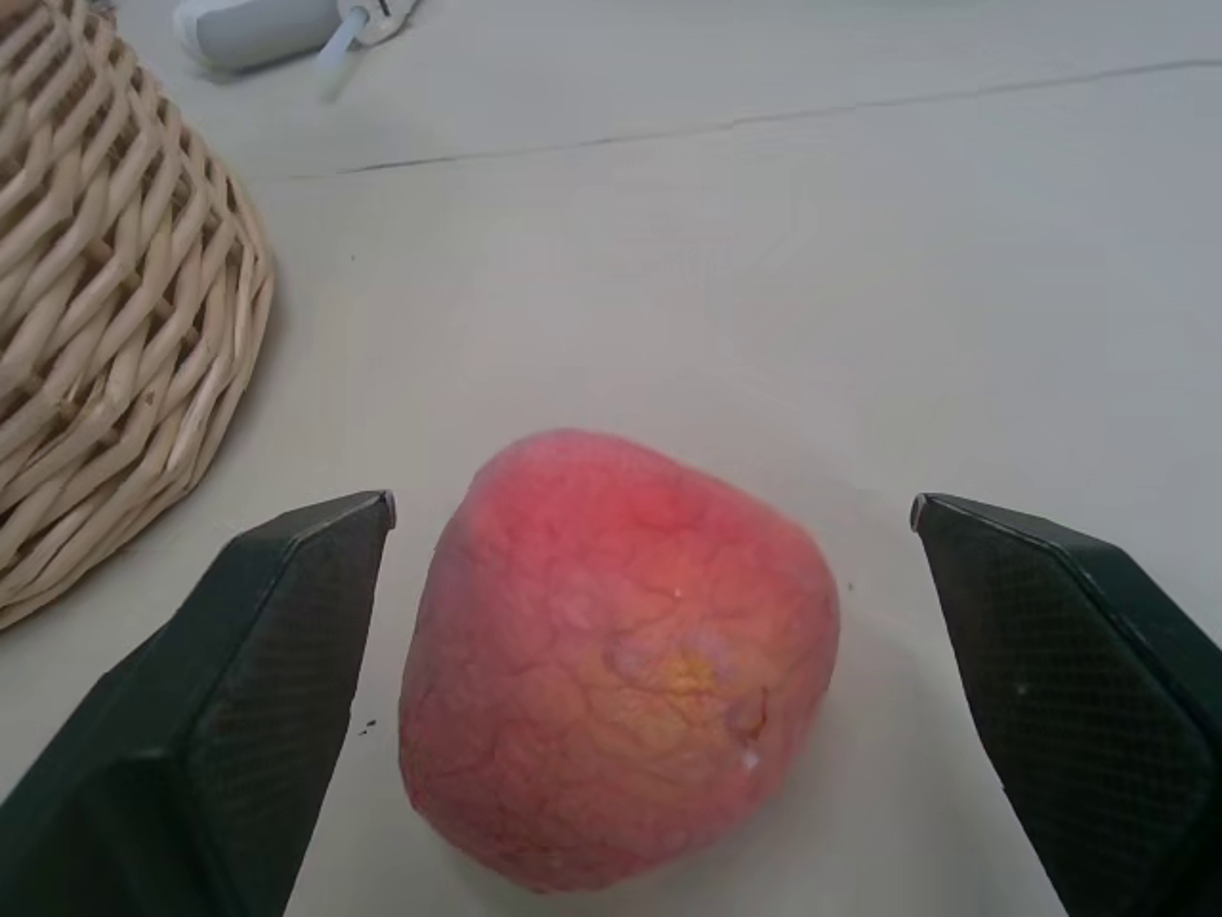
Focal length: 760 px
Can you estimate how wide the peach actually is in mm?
51 millimeters

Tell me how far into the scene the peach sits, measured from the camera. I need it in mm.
82 millimeters

